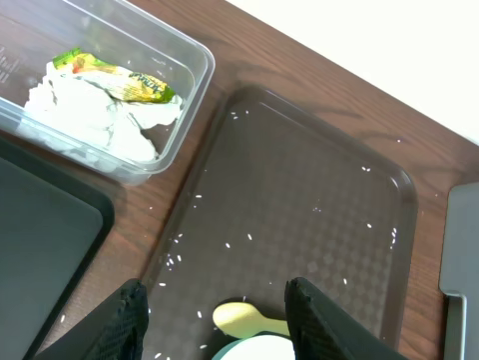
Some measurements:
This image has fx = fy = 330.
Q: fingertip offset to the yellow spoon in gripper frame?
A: 2.6 centimeters right, 20.0 centimeters down, 16.4 centimeters forward
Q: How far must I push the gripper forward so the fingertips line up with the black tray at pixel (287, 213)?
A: approx. 25.7 centimeters
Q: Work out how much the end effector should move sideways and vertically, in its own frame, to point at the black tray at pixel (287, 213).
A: 8.7 centimeters right, 13.1 centimeters down
